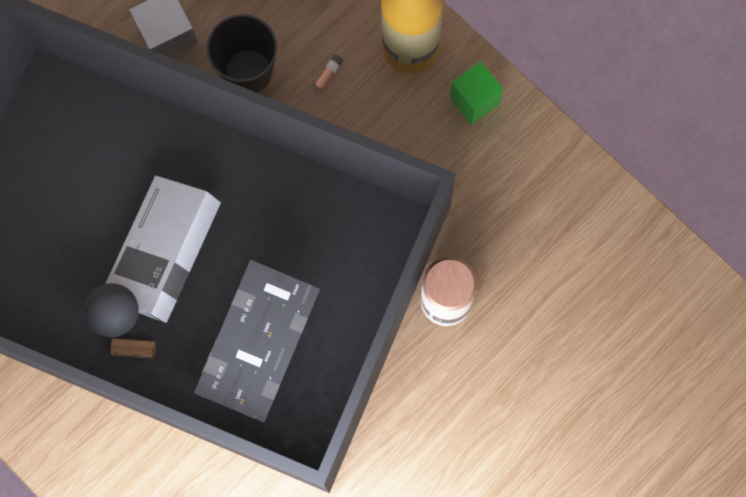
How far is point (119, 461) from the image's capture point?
2.026 m

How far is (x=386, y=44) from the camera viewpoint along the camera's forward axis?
2065mm

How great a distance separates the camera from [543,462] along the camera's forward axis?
2.020 meters

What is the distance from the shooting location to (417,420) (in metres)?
2.032

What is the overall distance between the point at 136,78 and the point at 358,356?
457 mm

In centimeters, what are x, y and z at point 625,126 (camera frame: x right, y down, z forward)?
(45.9, -22.1, 293.5)

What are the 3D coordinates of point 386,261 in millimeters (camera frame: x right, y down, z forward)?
(17, 16, 2072)

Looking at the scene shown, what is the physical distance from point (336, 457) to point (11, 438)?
443 millimetres

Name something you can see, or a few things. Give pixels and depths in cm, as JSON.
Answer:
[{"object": "ball", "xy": [111, 310], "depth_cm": 195.1}, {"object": "block", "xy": [475, 92], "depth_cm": 204.8}]

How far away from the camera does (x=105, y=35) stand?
77.30 inches

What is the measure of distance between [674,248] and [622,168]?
0.409ft

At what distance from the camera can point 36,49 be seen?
213.7 centimetres

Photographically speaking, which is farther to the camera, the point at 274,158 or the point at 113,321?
the point at 274,158

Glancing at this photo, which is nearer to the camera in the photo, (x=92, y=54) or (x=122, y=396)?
(x=122, y=396)

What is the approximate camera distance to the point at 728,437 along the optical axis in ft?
6.638

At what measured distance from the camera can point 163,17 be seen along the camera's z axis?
6.831ft

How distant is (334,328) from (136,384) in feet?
0.856

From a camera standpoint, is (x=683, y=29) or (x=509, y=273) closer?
(x=509, y=273)
